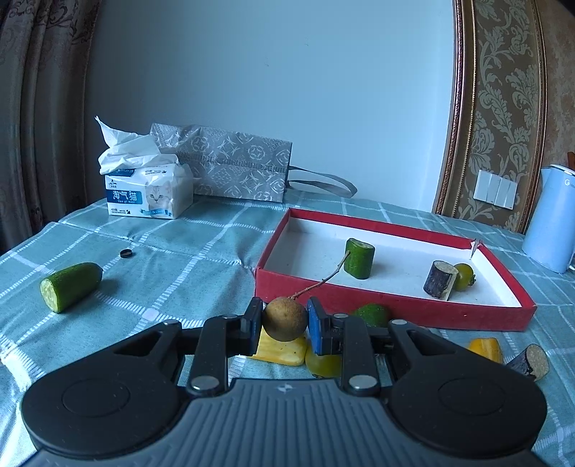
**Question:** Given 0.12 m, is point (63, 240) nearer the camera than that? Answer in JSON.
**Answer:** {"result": false}

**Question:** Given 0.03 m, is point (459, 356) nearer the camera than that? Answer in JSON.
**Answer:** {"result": false}

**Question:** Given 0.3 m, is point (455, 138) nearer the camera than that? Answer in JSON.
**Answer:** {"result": false}

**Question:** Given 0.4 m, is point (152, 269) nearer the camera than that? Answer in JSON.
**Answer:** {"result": true}

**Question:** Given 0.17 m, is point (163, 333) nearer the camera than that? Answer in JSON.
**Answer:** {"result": true}

